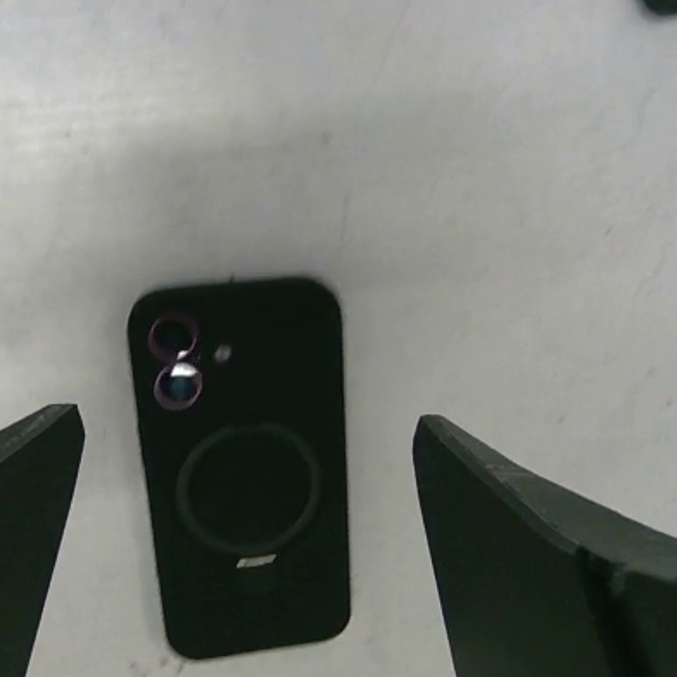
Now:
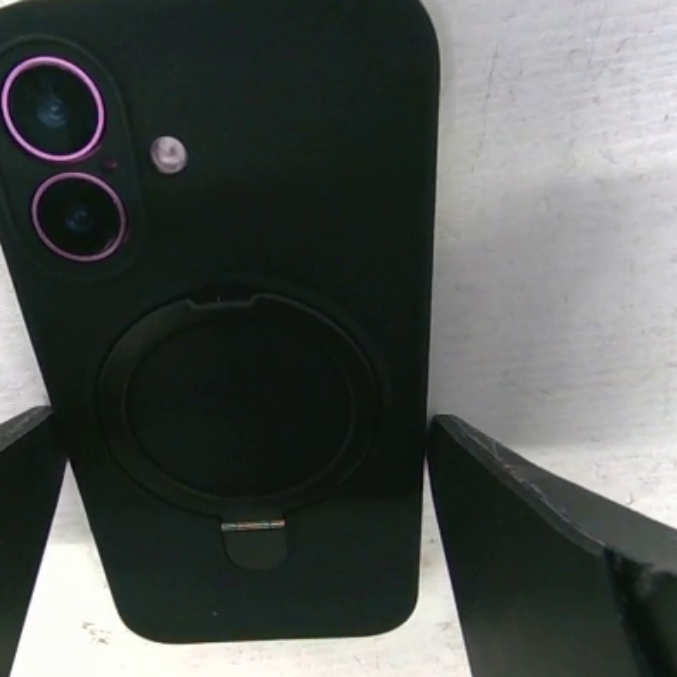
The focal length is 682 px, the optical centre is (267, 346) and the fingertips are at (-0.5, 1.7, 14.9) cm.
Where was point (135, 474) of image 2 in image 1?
[191, 531]
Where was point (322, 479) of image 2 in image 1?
[295, 530]
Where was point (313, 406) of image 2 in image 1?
[290, 486]
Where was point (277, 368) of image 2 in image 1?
[271, 465]
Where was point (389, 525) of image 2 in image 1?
[333, 564]
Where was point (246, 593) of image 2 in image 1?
[249, 615]
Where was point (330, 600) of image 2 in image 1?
[300, 617]
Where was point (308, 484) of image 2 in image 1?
[288, 534]
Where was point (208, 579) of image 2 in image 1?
[226, 605]
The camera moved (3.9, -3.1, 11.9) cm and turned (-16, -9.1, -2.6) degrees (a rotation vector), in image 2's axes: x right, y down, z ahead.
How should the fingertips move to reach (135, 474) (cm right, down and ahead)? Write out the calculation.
Match in image 1: (191, 531)
Lens distortion: small
Without the rotation = (191, 531) rotated by (16, 9.1, 2.6) degrees = (297, 334)
Disparity in x = 297 - 135 = 162 px
Pixels from centre = 297 - 267 = 30 px
Depth = (focal length · move right - pixels from centre · move ahead) / disparity = (682 · 3.9 - 30 · 11.9) / 162 = (2659.8 - 357) / 162 = 2302.8 / 162 = 14.2 cm
Right of the camera = (x - centre x) · depth / focal length = (135 - 267) · 14.2 / 682 = -2.7 cm
Down from the camera = (y - centre y) · depth / focal length = (474 - 346) · 14.2 / 682 = 2.7 cm
From the fingertips = (right, down, depth) - fingertips = (-2.7, 2.7, 14.2) - (-0.5, 1.7, 14.9) = (-2.2, 1.0, -0.7) cm
Is that point where the fingertips would close? maybe
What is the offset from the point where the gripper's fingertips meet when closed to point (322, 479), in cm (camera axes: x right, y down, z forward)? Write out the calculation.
Match in image 1: (295, 530)
Lens distortion: small
Without the rotation = (295, 530) rotated by (16, 9.1, 2.6) degrees = (399, 340)
Disparity in y = 340 - 479 = -139 px
Pixels from centre = 340 - 346 = -6 px
Depth = (focal length · move down - pixels from centre · move ahead) / disparity = (682 · (-3.1) - (-6) · 11.9) / (-139) = (-2114.2 - (-71.4)) / (-139) = -2042.8 / (-139) = 14.7 cm
Right of the camera = (x - centre x) · depth / focal length = (322 - 267) · 14.7 / 682 = 1.2 cm
Down from the camera = (y - centre y) · depth / focal length = (479 - 346) · 14.7 / 682 = 2.9 cm
From the fingertips = (right, down, depth) - fingertips = (1.2, 2.9, 14.7) - (-0.5, 1.7, 14.9) = (1.7, 1.2, -0.2) cm
Is that point where the fingertips would close? yes
